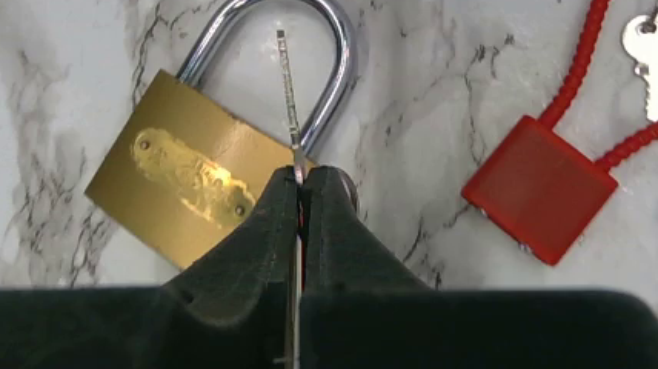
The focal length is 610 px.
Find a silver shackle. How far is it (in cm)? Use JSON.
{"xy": [231, 11], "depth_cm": 21.5}
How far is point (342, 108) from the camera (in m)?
0.20
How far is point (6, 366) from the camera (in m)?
0.03
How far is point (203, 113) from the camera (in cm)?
19.5
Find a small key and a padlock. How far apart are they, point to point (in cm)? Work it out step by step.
Small key: at (655, 46), depth ≈ 18.8 cm
Padlock: at (183, 176), depth ≈ 19.2 cm
Gap in the image plane ≈ 15.4 cm
Depth gap = 19.2 - 18.8 = 0.4 cm
Distance = √(gap in the image plane² + depth gap²) = √(15.4² + 0.4²) = 15.4 cm
